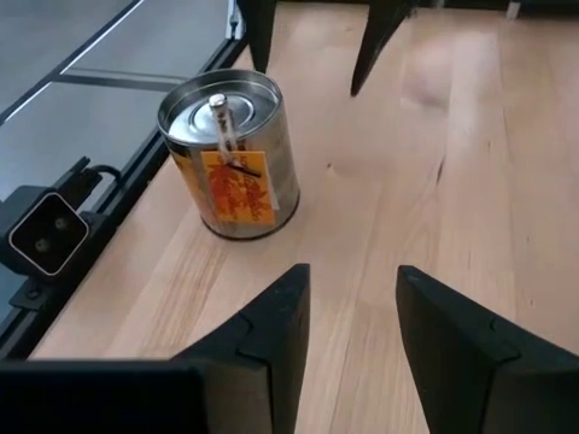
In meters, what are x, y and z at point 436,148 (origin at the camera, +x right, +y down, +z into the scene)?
(0.121, -0.056, 0.313)

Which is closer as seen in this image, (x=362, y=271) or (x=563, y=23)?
(x=362, y=271)

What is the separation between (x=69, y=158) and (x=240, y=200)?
5.375ft

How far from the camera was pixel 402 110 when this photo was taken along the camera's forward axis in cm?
35.0

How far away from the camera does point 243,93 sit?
0.808ft

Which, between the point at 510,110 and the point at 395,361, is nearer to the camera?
the point at 395,361

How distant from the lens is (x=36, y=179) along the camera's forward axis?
1595mm

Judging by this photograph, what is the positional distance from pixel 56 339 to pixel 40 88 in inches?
87.04

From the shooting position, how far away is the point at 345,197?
29.5 cm

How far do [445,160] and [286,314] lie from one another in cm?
26.9

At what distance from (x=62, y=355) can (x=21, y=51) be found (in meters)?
2.70

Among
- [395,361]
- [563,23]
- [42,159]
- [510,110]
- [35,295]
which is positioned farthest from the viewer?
[42,159]

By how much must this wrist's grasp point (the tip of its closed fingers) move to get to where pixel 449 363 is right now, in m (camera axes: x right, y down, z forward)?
(0.010, 0.009, -0.037)

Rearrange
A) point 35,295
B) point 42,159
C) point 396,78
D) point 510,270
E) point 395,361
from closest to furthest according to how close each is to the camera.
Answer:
point 395,361
point 510,270
point 35,295
point 396,78
point 42,159

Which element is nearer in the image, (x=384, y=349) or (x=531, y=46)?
(x=384, y=349)

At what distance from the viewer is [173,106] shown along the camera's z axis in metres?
0.25

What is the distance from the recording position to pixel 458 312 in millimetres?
73

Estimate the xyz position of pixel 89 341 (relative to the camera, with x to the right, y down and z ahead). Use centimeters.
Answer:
(-12.2, 7.7, 25.0)

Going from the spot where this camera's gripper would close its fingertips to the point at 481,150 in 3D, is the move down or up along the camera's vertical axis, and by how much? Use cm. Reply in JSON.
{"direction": "up", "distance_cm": 7.3}

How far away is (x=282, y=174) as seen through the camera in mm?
258

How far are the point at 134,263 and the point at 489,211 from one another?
0.25 meters

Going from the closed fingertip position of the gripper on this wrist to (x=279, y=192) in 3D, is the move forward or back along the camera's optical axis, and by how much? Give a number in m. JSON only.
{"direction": "forward", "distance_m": 0.155}

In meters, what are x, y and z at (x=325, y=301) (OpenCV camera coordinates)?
(0.023, 0.053, 0.244)

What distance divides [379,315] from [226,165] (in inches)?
5.04

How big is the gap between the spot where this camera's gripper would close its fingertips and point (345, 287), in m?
0.14

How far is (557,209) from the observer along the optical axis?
260mm

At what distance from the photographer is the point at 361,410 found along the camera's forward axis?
0.20 m
